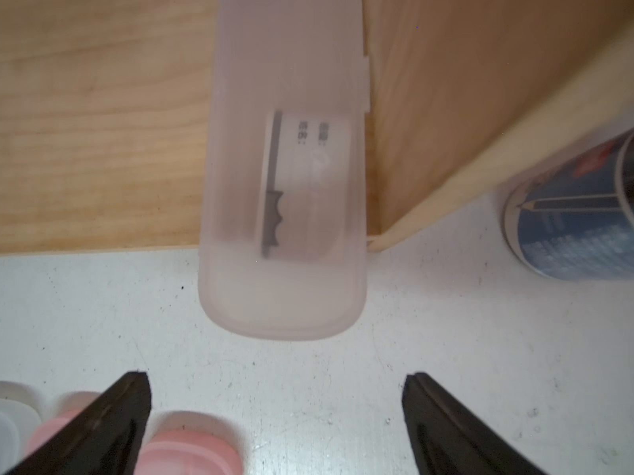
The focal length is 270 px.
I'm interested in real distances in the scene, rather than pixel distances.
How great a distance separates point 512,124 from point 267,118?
0.342 feet

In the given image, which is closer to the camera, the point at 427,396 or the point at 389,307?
the point at 427,396

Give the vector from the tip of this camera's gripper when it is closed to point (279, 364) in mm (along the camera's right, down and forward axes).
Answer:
(-15, 34, 93)

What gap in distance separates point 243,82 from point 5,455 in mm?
296

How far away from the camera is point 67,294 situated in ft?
0.644

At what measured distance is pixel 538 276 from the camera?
19.5 cm

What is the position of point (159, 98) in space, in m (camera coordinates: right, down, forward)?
(-0.095, -0.078, 0.149)

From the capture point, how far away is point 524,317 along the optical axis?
0.628 ft

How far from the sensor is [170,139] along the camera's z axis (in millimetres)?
144

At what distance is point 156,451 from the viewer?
166 mm

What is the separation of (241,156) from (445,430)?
119mm

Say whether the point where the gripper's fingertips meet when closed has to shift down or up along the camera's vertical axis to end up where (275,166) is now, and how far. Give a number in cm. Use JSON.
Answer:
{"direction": "up", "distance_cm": 8.2}

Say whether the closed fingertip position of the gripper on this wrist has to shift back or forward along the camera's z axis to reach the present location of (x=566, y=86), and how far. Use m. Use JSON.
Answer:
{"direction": "back", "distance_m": 0.058}

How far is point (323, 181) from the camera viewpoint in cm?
12.1

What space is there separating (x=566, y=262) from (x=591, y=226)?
3.1cm

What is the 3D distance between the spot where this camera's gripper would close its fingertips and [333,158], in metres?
0.090

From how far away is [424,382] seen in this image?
0.089 meters

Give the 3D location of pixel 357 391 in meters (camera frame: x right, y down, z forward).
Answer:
(0.025, 0.097, 0.185)

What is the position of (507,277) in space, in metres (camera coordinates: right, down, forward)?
(0.123, 0.025, 0.196)

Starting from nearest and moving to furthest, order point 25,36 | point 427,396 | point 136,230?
point 427,396
point 136,230
point 25,36

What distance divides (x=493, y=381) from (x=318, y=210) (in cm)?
15.9

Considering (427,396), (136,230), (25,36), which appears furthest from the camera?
(25,36)

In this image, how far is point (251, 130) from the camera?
126mm

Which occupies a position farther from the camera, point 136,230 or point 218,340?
point 218,340

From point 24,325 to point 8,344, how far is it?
1.9 centimetres

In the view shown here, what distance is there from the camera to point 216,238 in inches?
4.74

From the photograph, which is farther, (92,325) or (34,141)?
(92,325)
